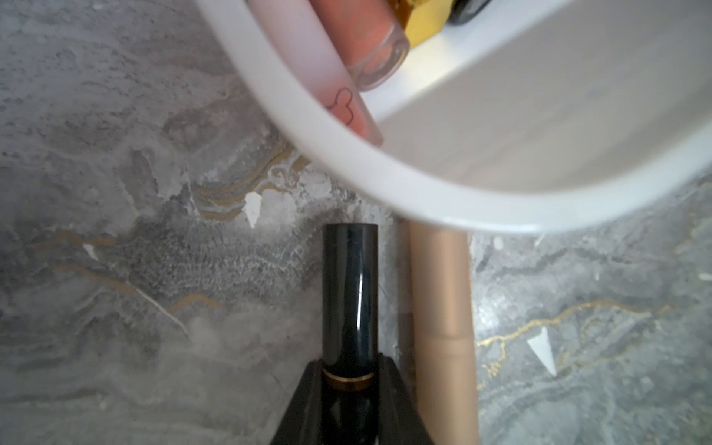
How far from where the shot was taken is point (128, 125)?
0.306 ft

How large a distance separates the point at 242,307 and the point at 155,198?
0.050m

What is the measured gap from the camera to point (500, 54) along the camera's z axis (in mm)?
99

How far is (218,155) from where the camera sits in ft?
0.313

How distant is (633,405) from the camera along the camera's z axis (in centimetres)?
10.5

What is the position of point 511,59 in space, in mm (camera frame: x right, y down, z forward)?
(65, -63, 99)

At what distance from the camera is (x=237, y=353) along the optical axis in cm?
9.4

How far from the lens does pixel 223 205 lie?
0.313 ft

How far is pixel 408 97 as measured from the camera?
0.098 meters

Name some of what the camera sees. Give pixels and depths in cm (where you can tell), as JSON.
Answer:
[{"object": "black lipstick", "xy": [349, 293]}, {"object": "tan lipstick", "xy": [442, 300], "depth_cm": 8.1}]

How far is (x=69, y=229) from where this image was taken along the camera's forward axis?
0.300 ft

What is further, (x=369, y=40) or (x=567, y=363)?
(x=567, y=363)

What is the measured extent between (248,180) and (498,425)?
13.6cm

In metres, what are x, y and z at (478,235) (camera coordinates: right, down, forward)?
(0.053, 0.003, 0.102)

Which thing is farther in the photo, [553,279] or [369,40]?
[553,279]

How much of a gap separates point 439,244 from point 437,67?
0.068 meters

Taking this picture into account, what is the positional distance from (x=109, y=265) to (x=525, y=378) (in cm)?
16.7

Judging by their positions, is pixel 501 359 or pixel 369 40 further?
pixel 501 359
